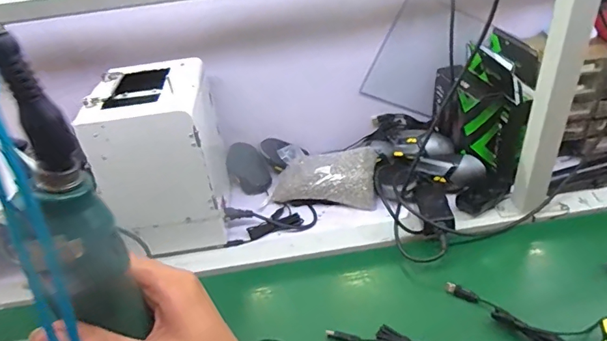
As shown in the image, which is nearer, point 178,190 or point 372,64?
point 178,190

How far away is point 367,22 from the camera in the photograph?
2.761ft

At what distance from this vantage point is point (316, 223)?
2.674 ft

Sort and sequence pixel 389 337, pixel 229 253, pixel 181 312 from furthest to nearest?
pixel 229 253 → pixel 389 337 → pixel 181 312

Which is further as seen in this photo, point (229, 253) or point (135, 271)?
point (229, 253)

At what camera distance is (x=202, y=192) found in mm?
710

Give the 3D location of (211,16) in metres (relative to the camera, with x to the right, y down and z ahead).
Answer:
(-0.168, -0.282, 0.796)

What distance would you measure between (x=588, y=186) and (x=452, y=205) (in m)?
0.27

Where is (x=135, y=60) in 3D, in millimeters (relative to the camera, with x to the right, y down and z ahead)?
(-328, -214, 847)

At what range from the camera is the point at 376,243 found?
29.62 inches

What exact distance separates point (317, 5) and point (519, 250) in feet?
1.85

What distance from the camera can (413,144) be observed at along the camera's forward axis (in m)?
0.88

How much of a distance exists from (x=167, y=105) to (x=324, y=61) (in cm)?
36.2

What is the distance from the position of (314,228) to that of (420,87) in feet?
1.22

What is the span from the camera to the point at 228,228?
0.82 m

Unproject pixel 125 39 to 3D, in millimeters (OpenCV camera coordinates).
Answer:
(-340, -250, 828)

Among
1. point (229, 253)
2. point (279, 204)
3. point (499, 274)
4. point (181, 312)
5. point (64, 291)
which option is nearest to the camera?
point (64, 291)

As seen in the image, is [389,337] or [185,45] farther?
[185,45]

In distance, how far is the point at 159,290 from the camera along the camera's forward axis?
0.26 metres

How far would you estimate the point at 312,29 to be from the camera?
2.768 feet

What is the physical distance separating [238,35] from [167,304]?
66.7cm

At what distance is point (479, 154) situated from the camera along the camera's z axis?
82.7cm

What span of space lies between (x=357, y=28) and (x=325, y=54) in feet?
0.26
